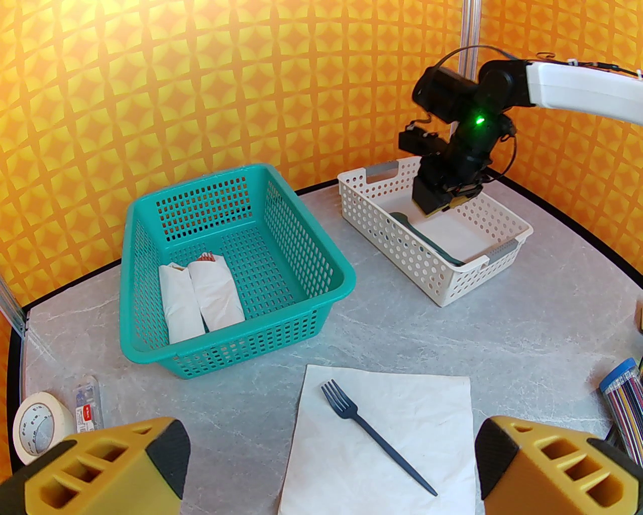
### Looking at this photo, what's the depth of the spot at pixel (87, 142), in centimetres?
approx. 40.7 centimetres

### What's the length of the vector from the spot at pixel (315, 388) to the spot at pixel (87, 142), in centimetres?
approx. 51.2 centimetres

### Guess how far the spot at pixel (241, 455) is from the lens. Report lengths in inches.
approx. 12.2 inches

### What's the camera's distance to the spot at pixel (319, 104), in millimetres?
approx. 616 millimetres

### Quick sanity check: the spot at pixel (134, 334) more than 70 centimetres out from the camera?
no

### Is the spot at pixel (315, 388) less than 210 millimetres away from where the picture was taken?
no

